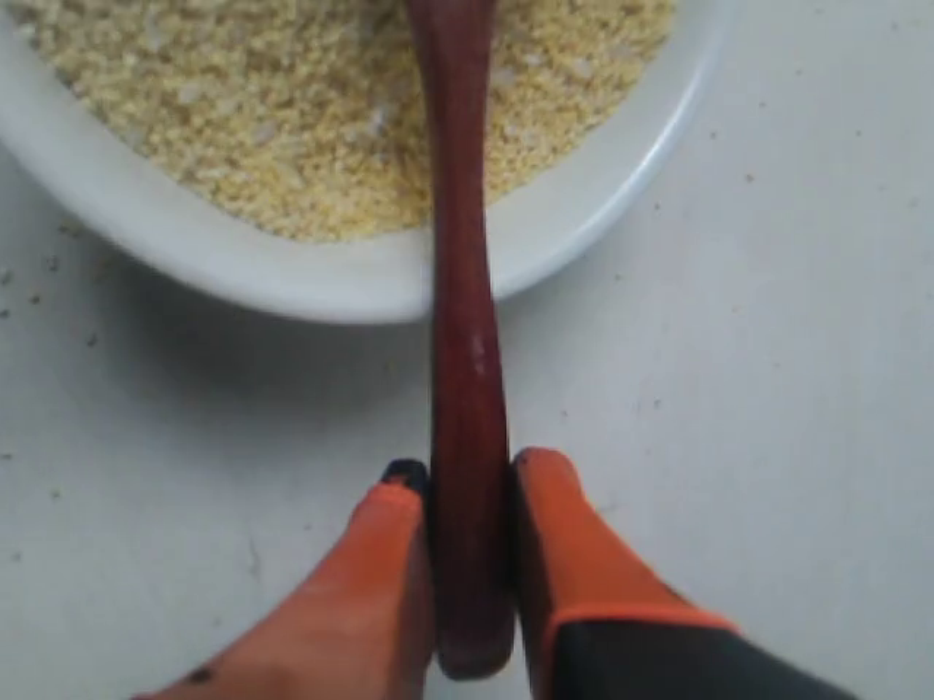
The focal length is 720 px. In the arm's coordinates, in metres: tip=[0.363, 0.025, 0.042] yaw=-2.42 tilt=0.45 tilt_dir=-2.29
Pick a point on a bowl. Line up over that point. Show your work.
Bowl: at (584, 204)
Spot straight below the gripper: (360, 390)
Gap right in the picture ≈ 0.022 m
Gap up in the picture ≈ 0.051 m
Picture right, in the arm's axes = (cos(yaw), sin(yaw)) = (cos(-2.42), sin(-2.42)) = (-0.751, -0.661)
Picture up, in the arm's axes = (-sin(yaw), cos(yaw)) = (0.661, -0.751)
Move = gap right × picture right + gap up × picture up = 0.022 × (-0.751, -0.661) + 0.051 × (0.661, -0.751) = (0.017, -0.053) m
Target = tip + move = (0.363, 0.025) + (0.017, -0.053) = (0.380, -0.028) m
Length of the move = √(0.017² + (-0.053)²) = 0.056 m
Lined up before moving (within 0.02 m)? 0.056 ≥ 0.02, so no
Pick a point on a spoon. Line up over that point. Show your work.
Spoon: at (464, 334)
Spot straight below the gripper: (360, 390)
Gap right in the picture ≈ -0.004 m
Gap up in the picture ≈ 0.034 m
Picture right, in the arm's axes = (cos(yaw), sin(yaw)) = (cos(-2.42), sin(-2.42)) = (-0.751, -0.661)
Picture up, in the arm's axes = (-sin(yaw), cos(yaw)) = (0.661, -0.751)
Move = gap right × picture right + gap up × picture up = -0.004 × (-0.751, -0.661) + 0.034 × (0.661, -0.751) = (0.025, -0.023) m
Target = tip + move = (0.363, 0.025) + (0.025, -0.023) = (0.388, 0.002) m
Length of the move = √(0.025² + (-0.023)²) = 0.034 m
Lined up before moving (within 0.02 m)? 0.034 ≥ 0.02, so no
